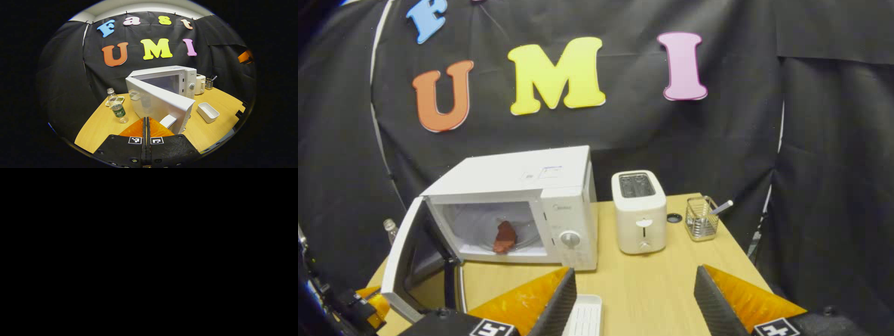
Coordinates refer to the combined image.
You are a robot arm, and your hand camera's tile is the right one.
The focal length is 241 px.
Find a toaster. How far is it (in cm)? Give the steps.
Position in the image: (637, 211)
Opposite edges: (615, 215), (666, 209)
Size in pixels = √((666 − 615)² + (215 − 209)²) = 51 px
Physical size ≈ 12.2 cm
Distance = focal length × physical size / size in pixels = 241 × 12.2 / 51 = 57.7 cm
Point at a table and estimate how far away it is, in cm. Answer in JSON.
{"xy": [654, 292], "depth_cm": 48.3}
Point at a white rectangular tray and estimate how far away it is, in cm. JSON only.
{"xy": [583, 325], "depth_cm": 38.4}
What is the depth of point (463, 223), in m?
0.566
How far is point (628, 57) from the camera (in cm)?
79.4
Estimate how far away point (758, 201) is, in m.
1.095
